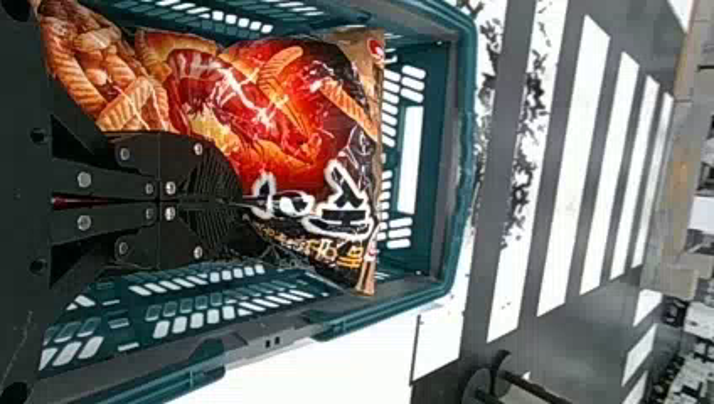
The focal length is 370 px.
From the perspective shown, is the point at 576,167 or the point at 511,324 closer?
the point at 511,324

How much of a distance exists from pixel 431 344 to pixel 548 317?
1.57 meters

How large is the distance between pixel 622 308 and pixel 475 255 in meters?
3.87

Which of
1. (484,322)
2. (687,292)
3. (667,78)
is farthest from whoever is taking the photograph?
(687,292)

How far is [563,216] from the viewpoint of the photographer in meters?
2.85

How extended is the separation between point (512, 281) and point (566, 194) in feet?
3.01

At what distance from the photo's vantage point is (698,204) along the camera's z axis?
6.24m

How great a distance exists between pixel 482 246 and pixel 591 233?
6.311 ft

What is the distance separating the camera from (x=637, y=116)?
12.279ft

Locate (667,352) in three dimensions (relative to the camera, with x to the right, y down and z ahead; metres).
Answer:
(6.795, 3.343, 7.929)

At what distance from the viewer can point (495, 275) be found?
227.9 cm

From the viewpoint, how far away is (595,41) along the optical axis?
2.73 meters

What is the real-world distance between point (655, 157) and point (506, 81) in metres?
3.92

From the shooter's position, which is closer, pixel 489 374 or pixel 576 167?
pixel 489 374

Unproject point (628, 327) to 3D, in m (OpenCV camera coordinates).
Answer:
(3.782, 1.774, 5.035)

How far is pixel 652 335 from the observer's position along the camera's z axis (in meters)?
6.38

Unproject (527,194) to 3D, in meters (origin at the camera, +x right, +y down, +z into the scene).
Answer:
(1.119, -0.039, 2.388)

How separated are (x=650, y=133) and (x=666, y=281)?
2.22 meters

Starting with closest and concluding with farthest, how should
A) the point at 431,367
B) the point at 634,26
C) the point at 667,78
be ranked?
the point at 431,367 < the point at 634,26 < the point at 667,78

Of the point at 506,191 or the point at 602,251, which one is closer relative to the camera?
the point at 506,191

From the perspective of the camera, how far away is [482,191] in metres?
2.02

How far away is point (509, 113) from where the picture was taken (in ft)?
6.83

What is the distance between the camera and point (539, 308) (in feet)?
9.30
